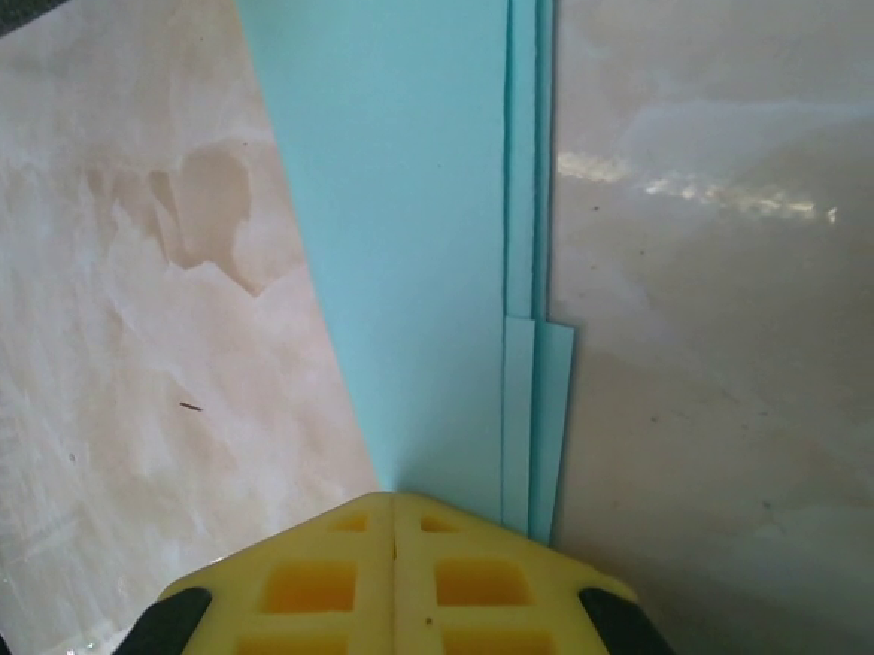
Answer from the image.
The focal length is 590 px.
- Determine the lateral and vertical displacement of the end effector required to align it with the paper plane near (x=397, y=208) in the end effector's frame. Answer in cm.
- left 0.1 cm, up 4.8 cm
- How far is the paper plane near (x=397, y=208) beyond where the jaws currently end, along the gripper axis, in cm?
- approx. 1.3 cm
